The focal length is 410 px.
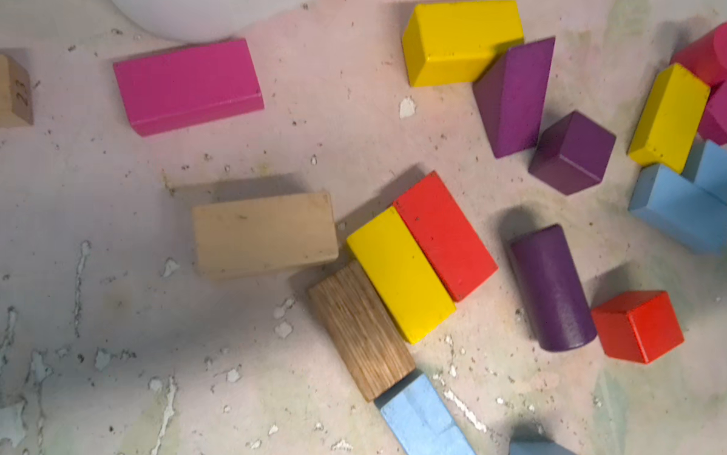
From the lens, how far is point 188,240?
7.89 inches

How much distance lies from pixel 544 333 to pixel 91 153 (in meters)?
0.23

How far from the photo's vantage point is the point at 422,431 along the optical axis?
19.1 cm

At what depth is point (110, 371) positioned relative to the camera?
187mm

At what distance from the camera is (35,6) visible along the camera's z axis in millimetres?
204

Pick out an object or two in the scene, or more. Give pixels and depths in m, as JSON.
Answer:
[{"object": "long blue brick", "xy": [432, 441], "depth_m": 0.191}, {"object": "dark wood block", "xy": [361, 331], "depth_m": 0.192}]

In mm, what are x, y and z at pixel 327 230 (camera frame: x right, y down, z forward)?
(-15, 2, 182)

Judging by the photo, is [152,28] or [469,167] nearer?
[152,28]

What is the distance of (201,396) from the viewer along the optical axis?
191 mm

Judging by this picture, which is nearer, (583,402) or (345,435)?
(345,435)

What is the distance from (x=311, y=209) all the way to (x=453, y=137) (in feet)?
0.31

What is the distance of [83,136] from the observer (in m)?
0.20

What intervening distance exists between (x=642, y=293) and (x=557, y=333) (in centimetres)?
6.2

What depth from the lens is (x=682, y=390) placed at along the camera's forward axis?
23.4cm

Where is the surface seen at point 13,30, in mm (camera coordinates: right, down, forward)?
(-157, -83, 202)

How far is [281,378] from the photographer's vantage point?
198 mm

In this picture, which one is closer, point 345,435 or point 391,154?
point 345,435

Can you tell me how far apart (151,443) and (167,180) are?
0.371 ft
